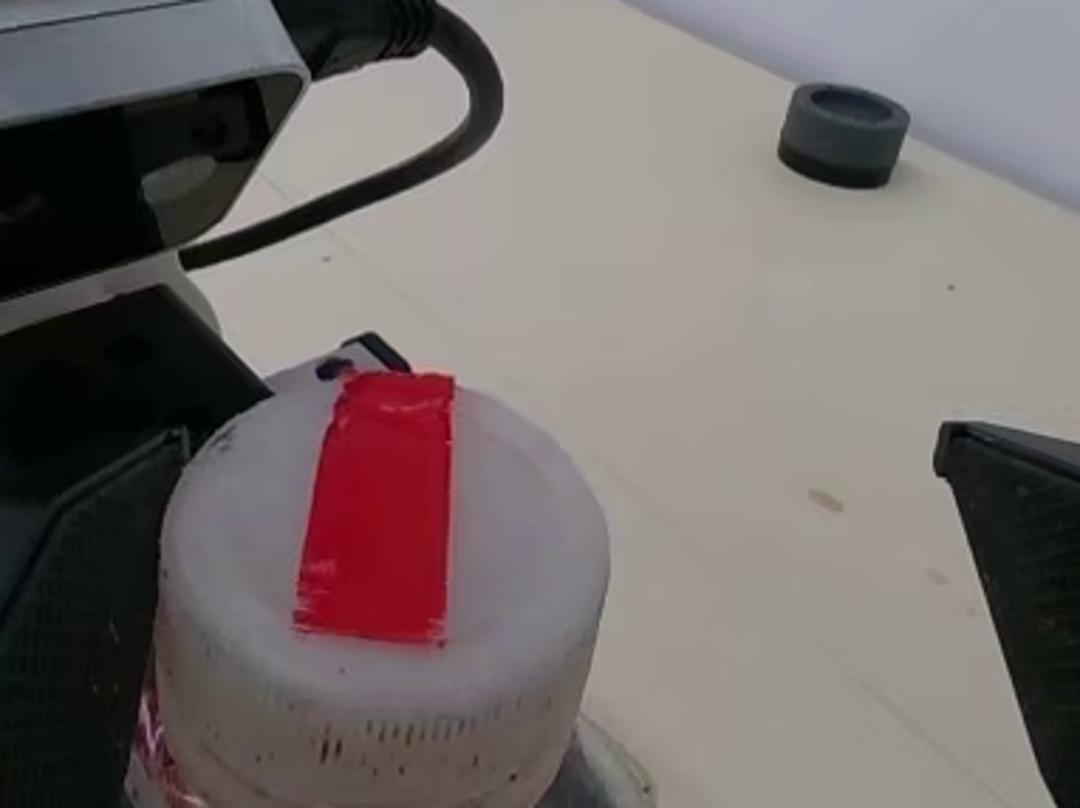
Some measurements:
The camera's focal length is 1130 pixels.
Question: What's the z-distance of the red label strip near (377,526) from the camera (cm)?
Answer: 9.7 cm.

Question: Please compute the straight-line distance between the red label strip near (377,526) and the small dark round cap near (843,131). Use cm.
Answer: 55.0 cm.

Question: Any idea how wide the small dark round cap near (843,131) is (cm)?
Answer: 6.1 cm.

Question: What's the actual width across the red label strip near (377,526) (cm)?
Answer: 1.2 cm.

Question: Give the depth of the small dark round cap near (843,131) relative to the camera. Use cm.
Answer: 58.7 cm.

